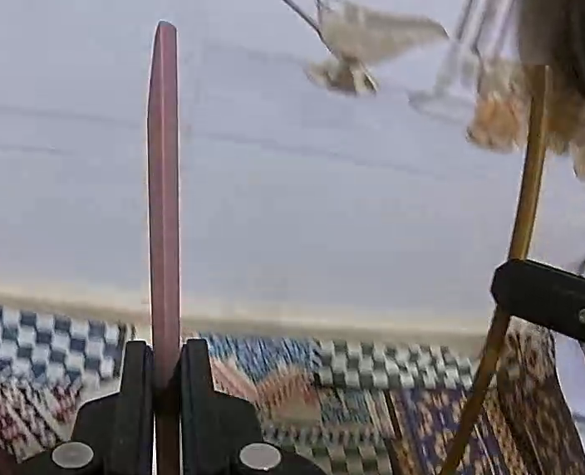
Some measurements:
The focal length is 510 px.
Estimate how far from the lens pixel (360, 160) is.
about 38.9 cm
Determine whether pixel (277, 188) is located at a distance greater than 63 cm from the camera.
nope
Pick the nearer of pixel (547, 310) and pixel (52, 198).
pixel (547, 310)
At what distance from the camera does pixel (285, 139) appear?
about 36.4 cm
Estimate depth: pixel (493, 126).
about 39.8 cm
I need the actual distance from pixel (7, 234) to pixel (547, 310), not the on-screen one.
about 36.7 cm
